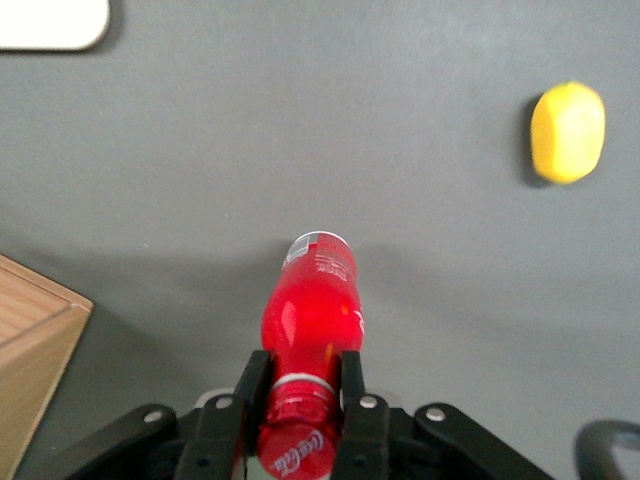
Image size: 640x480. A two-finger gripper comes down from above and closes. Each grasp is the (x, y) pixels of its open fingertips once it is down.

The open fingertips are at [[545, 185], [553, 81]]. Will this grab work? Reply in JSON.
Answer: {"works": true}

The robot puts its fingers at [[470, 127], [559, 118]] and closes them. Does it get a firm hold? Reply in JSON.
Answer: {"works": false, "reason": "finger_hits_object"}

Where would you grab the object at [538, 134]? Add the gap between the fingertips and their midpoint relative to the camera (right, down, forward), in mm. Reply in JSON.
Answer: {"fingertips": [[552, 185], [567, 81]], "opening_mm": 90, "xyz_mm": [211, -95, 342]}

